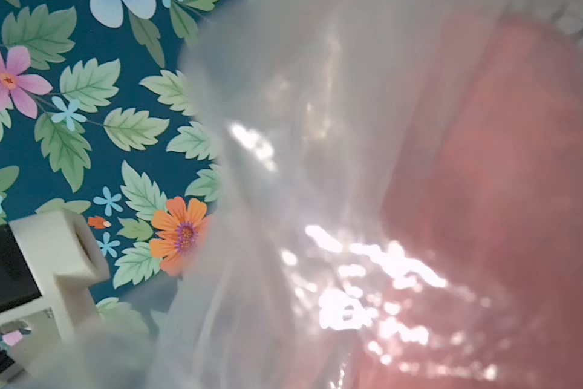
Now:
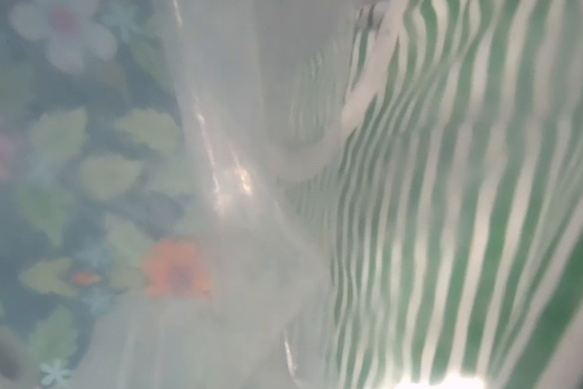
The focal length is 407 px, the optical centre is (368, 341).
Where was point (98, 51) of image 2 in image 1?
[137, 9]
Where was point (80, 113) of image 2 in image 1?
[113, 66]
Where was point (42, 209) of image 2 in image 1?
[65, 150]
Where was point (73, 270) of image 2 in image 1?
[88, 213]
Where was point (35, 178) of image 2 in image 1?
[63, 120]
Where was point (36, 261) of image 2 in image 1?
[54, 199]
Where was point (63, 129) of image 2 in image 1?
[95, 78]
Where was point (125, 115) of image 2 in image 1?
[155, 76]
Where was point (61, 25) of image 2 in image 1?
out of view
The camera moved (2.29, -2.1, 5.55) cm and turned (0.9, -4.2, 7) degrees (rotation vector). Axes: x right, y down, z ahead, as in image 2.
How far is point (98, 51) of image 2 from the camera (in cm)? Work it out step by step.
Same point in image 1: (137, 9)
Lens distortion: small, but non-square pixels can throw off triangulation
Depth by eye ≈ 46.7 cm
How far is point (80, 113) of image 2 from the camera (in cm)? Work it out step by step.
Same point in image 1: (113, 66)
Lens distortion: small, but non-square pixels can throw off triangulation
Depth by eye ≈ 47.3 cm
